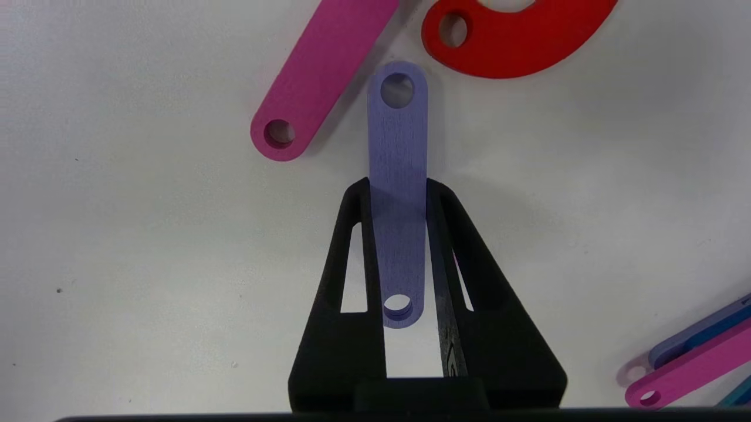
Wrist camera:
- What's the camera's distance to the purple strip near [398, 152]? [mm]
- Estimated at 112mm.
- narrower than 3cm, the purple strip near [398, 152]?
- yes
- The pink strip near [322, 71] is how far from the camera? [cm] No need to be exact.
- Maybe 11cm.
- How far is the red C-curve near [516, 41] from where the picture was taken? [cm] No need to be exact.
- Approximately 11cm.
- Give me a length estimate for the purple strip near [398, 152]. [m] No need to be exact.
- Around 0.09m long.
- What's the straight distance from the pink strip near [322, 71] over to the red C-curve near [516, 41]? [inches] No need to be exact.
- Roughly 2in in a straight line.
